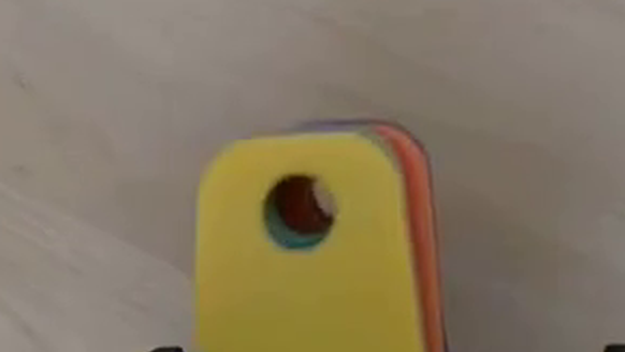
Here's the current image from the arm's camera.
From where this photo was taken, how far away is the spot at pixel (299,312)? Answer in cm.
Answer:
9.4 centimetres.
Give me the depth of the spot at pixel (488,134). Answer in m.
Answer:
0.150 metres.
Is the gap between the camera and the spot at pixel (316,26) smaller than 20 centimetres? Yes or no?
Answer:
Yes.
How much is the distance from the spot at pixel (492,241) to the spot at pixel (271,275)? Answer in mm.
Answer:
76 millimetres.
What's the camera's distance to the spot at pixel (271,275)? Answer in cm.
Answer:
9.4 centimetres.
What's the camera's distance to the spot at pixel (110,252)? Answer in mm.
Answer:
163 millimetres.
